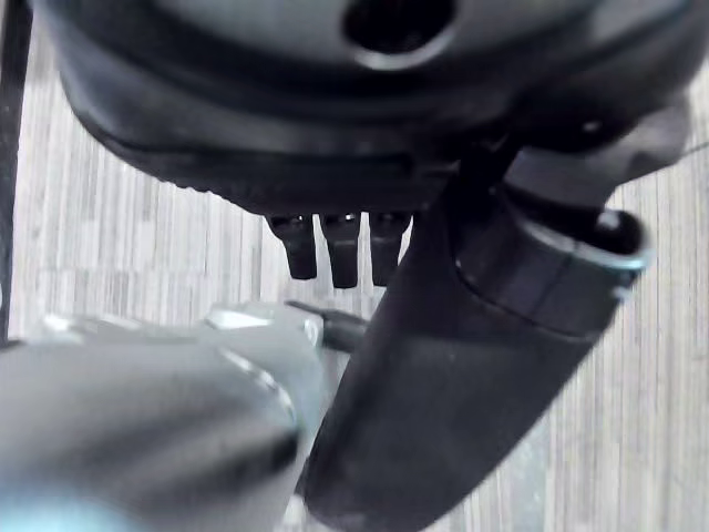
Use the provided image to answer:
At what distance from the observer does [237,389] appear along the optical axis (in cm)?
9.5

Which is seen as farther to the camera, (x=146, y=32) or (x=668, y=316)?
(x=668, y=316)

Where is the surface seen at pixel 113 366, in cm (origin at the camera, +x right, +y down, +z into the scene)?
(-4.1, 1.4, 5.4)

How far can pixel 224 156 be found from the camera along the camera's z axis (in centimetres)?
6.3

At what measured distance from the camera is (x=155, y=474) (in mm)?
67

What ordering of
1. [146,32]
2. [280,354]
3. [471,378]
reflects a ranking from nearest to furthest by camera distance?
[146,32]
[471,378]
[280,354]

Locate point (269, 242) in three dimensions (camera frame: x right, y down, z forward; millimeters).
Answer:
(-206, -76, 690)

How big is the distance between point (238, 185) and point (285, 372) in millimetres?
81

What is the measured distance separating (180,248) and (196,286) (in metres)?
0.09

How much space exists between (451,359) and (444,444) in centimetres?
2.6

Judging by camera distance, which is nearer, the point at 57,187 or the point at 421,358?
the point at 421,358

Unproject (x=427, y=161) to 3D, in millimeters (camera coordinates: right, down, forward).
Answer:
(10, -22, 62)

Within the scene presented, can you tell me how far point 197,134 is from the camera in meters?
0.06

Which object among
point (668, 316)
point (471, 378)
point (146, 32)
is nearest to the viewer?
point (146, 32)

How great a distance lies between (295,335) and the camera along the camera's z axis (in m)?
0.17

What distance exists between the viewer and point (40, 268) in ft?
2.32

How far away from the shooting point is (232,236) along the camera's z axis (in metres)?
0.70

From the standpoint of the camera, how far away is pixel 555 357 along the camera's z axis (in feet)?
0.20

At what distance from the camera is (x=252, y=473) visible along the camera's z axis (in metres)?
0.09

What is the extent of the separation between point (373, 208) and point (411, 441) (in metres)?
0.06

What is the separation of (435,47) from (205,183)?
0.176 ft

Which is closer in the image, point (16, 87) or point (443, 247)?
point (443, 247)

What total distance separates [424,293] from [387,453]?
44 millimetres
